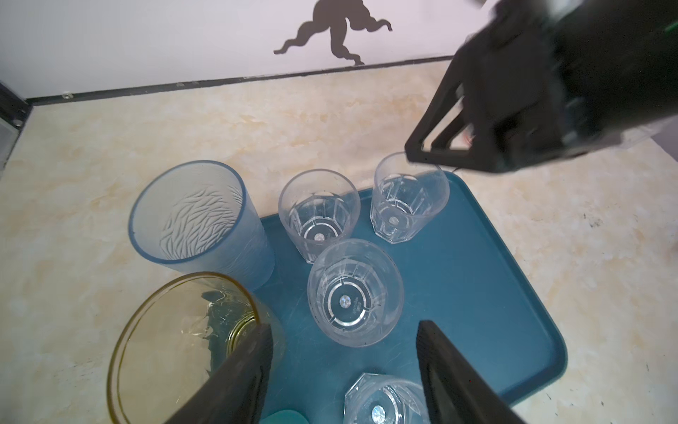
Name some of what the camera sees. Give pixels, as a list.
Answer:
- yellow glass [184, 349]

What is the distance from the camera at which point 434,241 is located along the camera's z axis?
1.083 ft

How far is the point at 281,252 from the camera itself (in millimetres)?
308

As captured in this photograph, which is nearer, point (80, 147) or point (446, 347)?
point (446, 347)

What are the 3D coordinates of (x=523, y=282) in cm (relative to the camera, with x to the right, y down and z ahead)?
(23.3, 9.8, 30.6)

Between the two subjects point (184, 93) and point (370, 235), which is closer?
point (370, 235)

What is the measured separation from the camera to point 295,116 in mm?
430

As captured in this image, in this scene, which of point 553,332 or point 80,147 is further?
point 80,147

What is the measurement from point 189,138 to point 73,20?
22.8cm

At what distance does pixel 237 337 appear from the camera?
25.6 cm

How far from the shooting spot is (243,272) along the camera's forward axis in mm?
220

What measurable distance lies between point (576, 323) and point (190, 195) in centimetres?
46.3

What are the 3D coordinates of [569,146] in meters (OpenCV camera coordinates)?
(0.094, -0.021, 0.098)

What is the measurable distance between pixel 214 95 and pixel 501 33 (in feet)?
1.534

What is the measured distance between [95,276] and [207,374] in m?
0.189

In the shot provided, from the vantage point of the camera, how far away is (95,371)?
0.794ft

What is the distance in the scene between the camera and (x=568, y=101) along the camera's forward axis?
0.333 feet

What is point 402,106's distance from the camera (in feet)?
1.518
